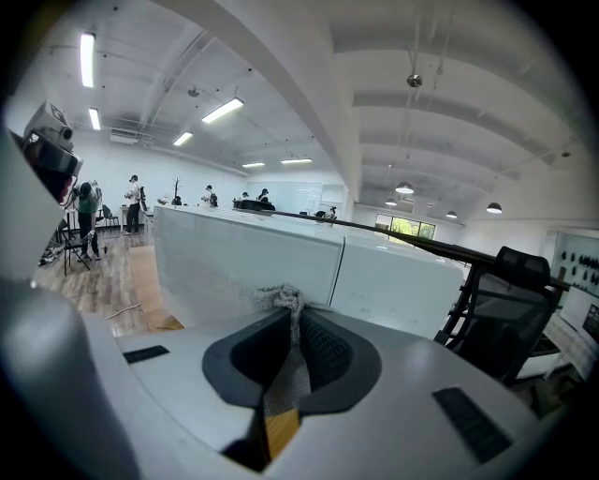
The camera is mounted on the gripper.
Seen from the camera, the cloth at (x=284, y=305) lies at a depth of 109 millimetres.
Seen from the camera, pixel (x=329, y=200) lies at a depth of 5432 millimetres.
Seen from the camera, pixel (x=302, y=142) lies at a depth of 4541 millimetres.
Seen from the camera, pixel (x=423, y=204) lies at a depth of 4812 millimetres.
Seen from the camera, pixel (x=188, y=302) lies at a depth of 166 millimetres.
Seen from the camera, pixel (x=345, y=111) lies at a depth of 2105 millimetres.
